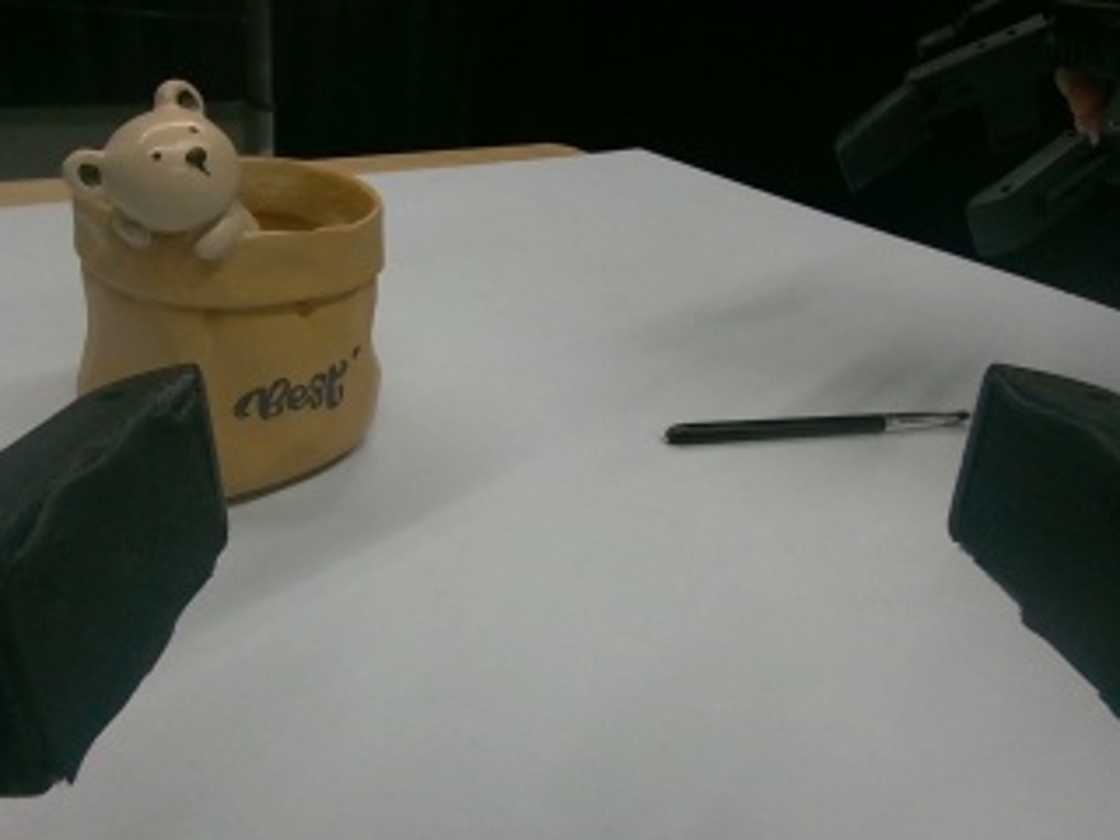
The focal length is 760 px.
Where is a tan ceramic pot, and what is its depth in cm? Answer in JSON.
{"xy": [260, 313], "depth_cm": 18.9}
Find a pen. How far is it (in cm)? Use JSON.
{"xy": [848, 425], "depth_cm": 30.9}
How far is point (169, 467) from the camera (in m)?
0.076
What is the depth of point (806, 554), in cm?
23.8
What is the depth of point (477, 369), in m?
0.306
